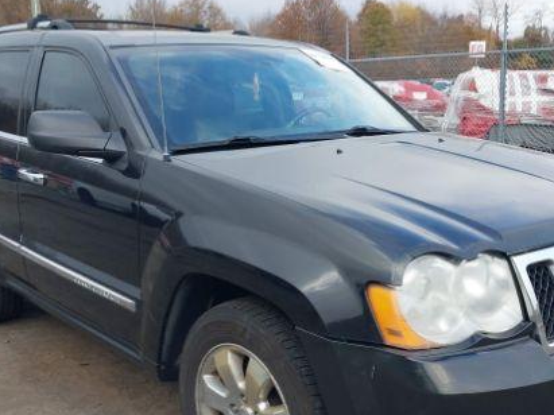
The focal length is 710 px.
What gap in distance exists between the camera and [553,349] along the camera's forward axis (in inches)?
82.5

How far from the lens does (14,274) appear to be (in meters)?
4.11

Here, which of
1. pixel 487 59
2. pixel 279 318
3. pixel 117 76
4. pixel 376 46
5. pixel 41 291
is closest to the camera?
pixel 279 318

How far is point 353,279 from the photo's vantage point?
2.06 metres

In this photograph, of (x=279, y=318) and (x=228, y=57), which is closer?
(x=279, y=318)

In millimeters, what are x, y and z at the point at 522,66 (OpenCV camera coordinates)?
(4283, -2455, 12496)

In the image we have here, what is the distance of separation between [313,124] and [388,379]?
171 centimetres

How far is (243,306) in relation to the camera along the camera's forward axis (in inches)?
94.8

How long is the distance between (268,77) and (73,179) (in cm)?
106

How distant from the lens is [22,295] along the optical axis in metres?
4.17

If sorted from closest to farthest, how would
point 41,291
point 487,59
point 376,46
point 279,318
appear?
1. point 279,318
2. point 41,291
3. point 487,59
4. point 376,46

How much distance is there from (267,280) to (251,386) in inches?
16.0

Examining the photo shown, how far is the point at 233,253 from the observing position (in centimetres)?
236

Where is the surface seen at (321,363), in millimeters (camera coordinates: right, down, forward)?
(132, 464, 2102)

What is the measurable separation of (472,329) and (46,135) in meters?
1.89

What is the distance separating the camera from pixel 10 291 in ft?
15.2

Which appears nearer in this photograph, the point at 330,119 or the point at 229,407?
the point at 229,407

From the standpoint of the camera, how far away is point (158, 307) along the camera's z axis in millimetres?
2776

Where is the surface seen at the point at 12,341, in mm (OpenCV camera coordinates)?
(-1667, 848, 4517)

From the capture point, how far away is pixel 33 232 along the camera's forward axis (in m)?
3.74

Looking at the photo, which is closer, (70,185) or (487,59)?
(70,185)

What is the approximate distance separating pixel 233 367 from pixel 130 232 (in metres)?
0.79

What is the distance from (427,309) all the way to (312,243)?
0.40 m
